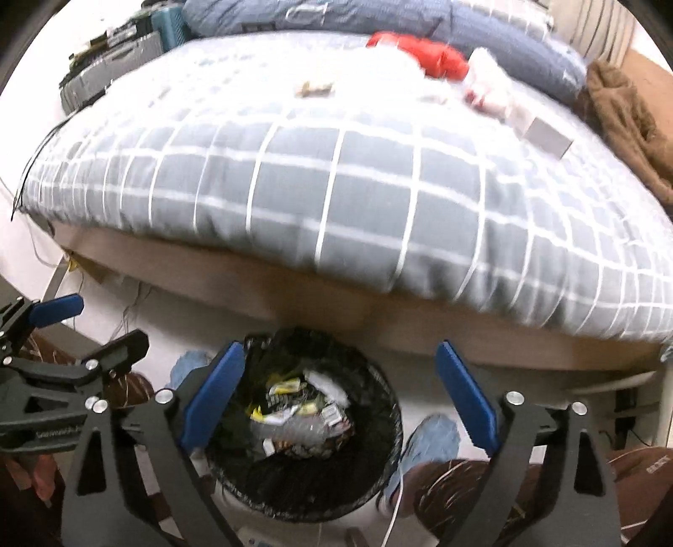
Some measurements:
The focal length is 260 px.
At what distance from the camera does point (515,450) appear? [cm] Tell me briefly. Close to 4.4 cm.
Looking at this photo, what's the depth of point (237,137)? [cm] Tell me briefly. About 15.6 cm.
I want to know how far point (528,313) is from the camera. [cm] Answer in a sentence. It's about 16.1 cm away.
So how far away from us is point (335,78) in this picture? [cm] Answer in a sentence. That's 19.8 cm.
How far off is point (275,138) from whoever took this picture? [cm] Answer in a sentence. That's 15.3 cm.
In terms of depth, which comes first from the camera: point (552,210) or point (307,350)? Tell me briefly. Looks like point (552,210).
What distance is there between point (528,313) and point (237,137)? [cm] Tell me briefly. About 25.4 cm apart.
